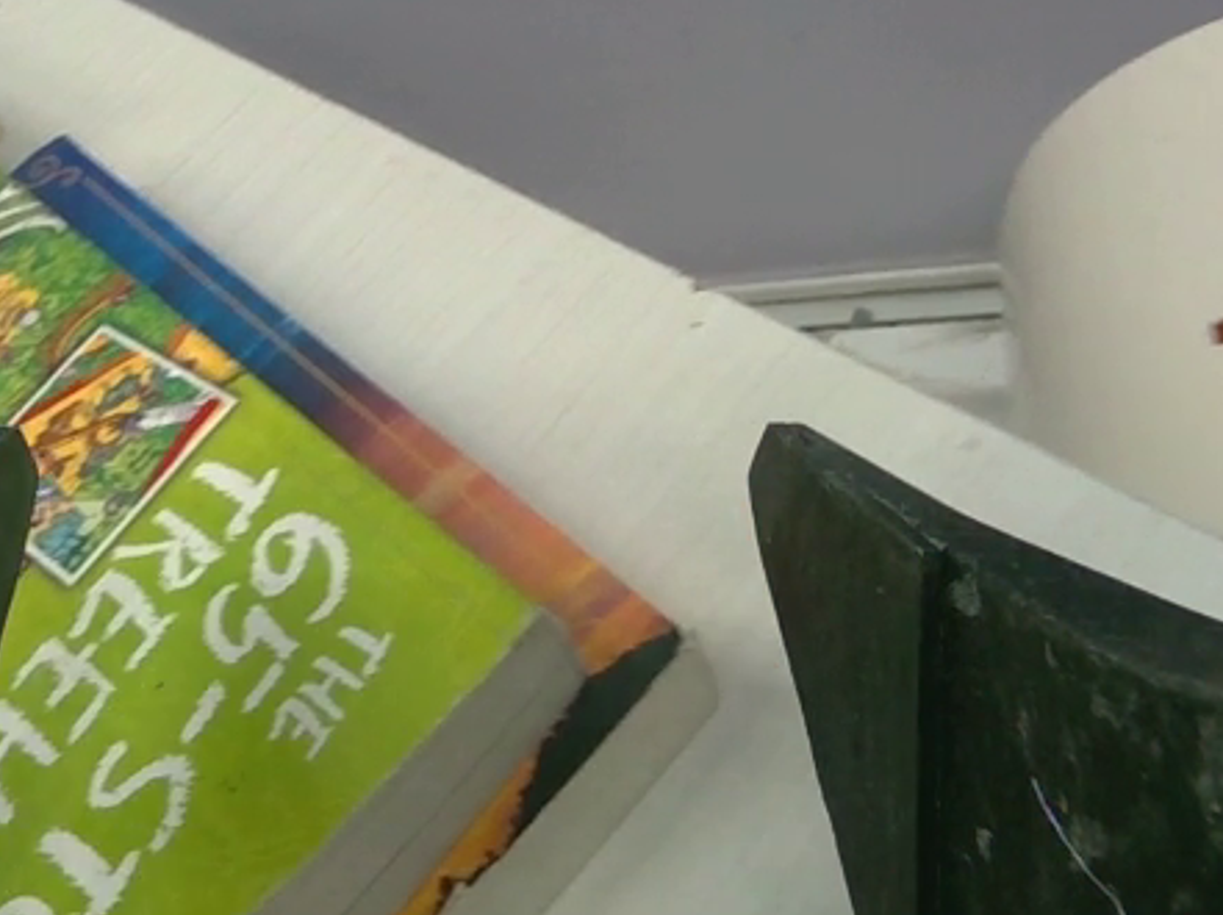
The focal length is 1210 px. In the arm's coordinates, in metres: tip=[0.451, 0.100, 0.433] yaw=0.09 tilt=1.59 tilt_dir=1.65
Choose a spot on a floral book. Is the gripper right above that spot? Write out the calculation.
Floral book: pixel (639, 713)
Where the gripper would land: (450, 532)
Gap right in the image ≈ 0.017 m
Gap up in the image ≈ -0.018 m
Image right, in the arm's axes = (cos(yaw), sin(yaw)) = (cos(0.09), sin(0.09)) = (0.996, 0.090)
Image up, in the arm's axes = (-sin(yaw), cos(yaw)) = (-0.090, 0.996)
Move = gap right × image right + gap up × image up = 0.017 × (0.996, 0.090) + (-0.018) × (-0.090, 0.996) = (0.019, -0.016) m
New position = tip + move = (0.451, 0.100) + (0.019, -0.016) = (0.470, 0.084) m
Distance to move = √(0.019² + (-0.016)²) = 0.025 m
Lined up (within 0.02 m)? 0.025 ≥ 0.02, so no
